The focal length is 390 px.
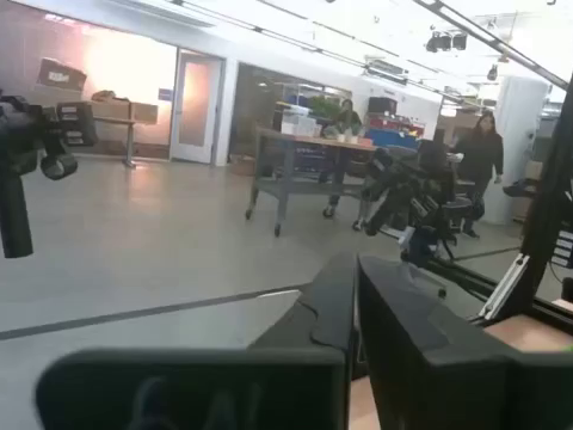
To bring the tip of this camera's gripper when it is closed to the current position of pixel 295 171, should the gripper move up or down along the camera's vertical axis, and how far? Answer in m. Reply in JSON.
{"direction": "up", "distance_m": 0.429}

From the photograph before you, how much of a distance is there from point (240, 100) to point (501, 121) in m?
3.139

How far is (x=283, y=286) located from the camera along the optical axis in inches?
104.83

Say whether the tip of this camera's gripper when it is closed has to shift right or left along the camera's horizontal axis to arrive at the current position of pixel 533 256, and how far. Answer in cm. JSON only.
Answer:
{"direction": "right", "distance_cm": 43.3}

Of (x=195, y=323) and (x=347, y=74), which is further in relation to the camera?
(x=347, y=74)

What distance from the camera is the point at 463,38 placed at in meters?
4.435

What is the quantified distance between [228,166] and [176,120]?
2.870 feet

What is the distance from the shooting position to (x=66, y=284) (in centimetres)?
235.3

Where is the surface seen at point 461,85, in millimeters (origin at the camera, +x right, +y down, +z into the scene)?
(2128, -1578, 4579)

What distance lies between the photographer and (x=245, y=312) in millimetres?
2327

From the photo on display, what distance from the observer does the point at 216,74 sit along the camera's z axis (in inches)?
196.17

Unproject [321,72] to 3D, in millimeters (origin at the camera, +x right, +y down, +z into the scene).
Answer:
(458, -1844, 4996)

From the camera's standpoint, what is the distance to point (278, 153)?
369.4cm

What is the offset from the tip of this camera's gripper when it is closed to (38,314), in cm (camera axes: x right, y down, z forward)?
(-127.1, 48.7, 192.8)

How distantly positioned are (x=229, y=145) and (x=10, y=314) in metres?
3.477

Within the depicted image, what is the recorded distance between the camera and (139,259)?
110.51 inches

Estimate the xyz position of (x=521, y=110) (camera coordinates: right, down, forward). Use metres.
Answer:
(2.590, -1.155, 4.101)

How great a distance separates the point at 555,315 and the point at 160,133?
4907 mm

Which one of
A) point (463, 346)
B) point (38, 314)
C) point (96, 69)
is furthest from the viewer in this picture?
point (96, 69)

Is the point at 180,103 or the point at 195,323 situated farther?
the point at 180,103

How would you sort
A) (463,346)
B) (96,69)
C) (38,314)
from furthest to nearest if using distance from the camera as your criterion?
1. (96,69)
2. (38,314)
3. (463,346)

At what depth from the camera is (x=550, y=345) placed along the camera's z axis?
0.589 meters

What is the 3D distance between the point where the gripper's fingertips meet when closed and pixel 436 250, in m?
0.821

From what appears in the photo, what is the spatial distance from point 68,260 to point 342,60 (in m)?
3.895

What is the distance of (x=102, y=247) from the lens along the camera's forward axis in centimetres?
292.3

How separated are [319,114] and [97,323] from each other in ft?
9.068

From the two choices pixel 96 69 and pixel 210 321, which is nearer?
pixel 210 321
